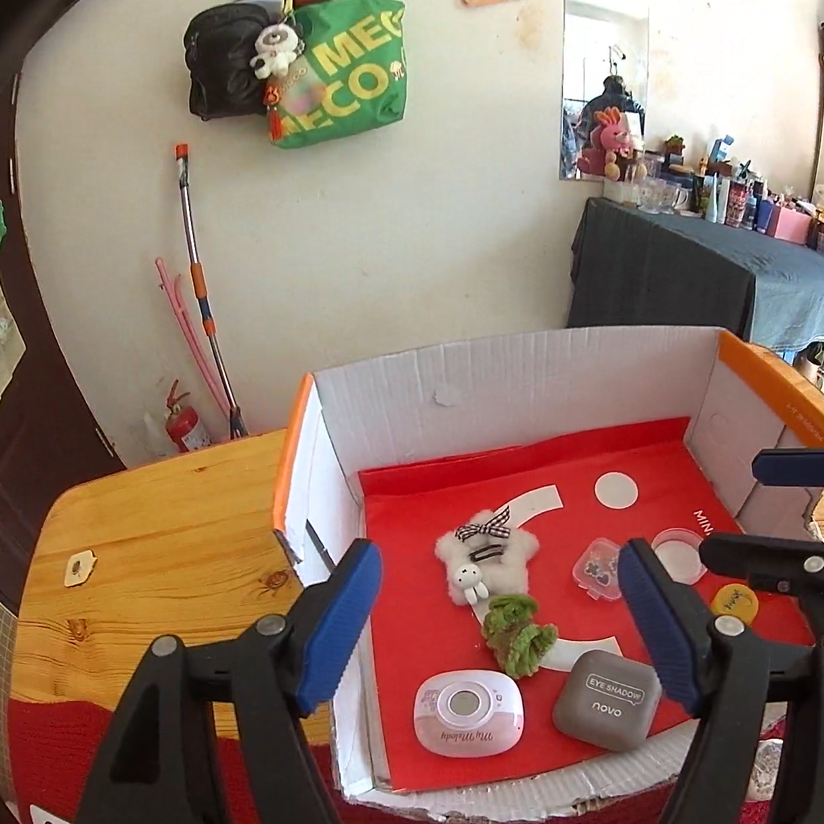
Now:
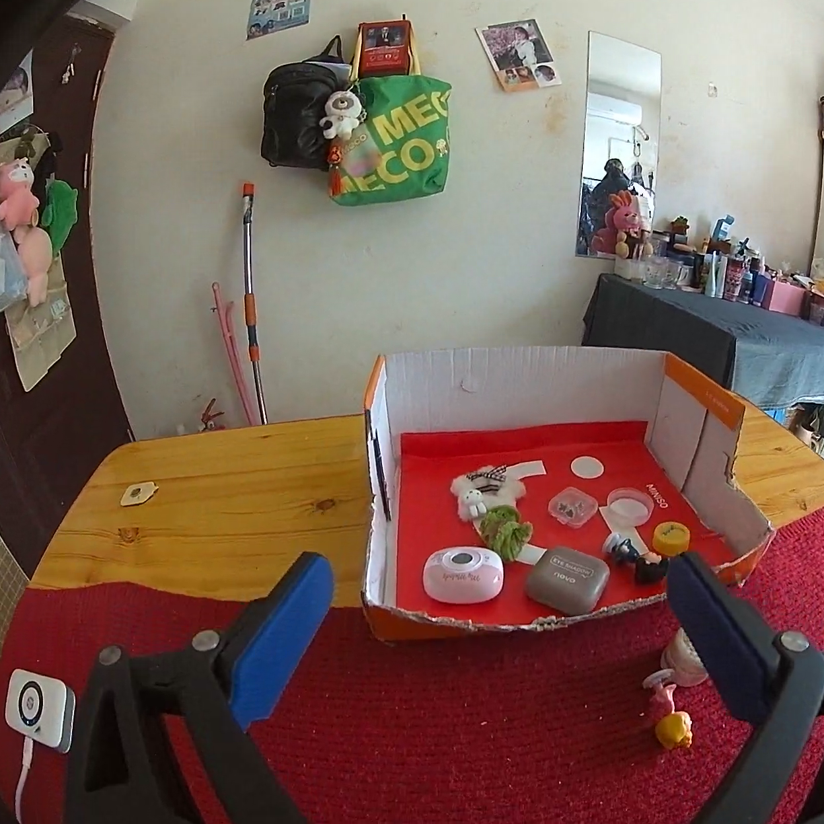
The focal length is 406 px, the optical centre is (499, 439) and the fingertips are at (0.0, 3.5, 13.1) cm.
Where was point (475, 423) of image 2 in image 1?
[460, 444]
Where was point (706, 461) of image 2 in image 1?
[776, 491]
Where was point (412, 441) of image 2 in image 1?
[375, 480]
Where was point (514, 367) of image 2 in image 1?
[509, 366]
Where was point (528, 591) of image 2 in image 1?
[559, 724]
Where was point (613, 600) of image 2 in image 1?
[668, 721]
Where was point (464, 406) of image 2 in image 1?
[441, 424]
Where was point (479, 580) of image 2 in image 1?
[492, 739]
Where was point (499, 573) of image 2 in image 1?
[518, 715]
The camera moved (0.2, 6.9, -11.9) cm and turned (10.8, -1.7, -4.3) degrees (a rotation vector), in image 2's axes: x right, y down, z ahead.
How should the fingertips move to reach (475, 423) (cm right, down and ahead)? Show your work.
In image 1: (460, 444)
Lens distortion: small
Corrected for the turn = (460, 444) rotated by (-10.8, 1.7, 4.3) degrees = (468, 519)
Shift in y = 519 - 423 = 96 px
Pixels from centre = 519 - 439 = 80 px
Depth = (focal length * move down - pixels from centre * move ahead) / shift = (406 * 6.9 - 80 * (-11.9)) / 96 = (2801.4 - (-952)) / 96 = 3753.4 / 96 = 39.1 cm
Right of the camera = (x - centre x) * depth / focal length = (475 - 499) * 39.1 / 406 = -2.3 cm
Down from the camera = (y - centre y) * depth / focal length = (423 - 439) * 39.1 / 406 = -1.5 cm
From the fingertips = (right, down, depth) - fingertips = (-2.3, -1.5, 39.1) - (0.0, 3.5, 13.1) = (-2.3, -5.0, 26.0) cm
Between the fingers? no
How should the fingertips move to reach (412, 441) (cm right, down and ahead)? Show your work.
In image 1: (375, 480)
Lens distortion: small
Corrected for the turn = (375, 480) rotated by (-10.8, 1.7, 4.3) degrees = (378, 550)
Shift in y = 550 - 441 = 109 px
Pixels from centre = 550 - 439 = 111 px
Depth = (focal length * move down - pixels from centre * move ahead) / shift = (406 * 6.9 - 111 * (-11.9)) / 109 = (2801.4 - (-1320.9)) / 109 = 4122.3 / 109 = 37.8 cm
Right of the camera = (x - centre x) * depth / focal length = (412 - 499) * 37.8 / 406 = -8.1 cm
Down from the camera = (y - centre y) * depth / focal length = (441 - 439) * 37.8 / 406 = 0.2 cm
From the fingertips = (right, down, depth) - fingertips = (-8.1, 0.2, 37.8) - (0.0, 3.5, 13.1) = (-8.1, -3.3, 24.7) cm
Between the fingers? no
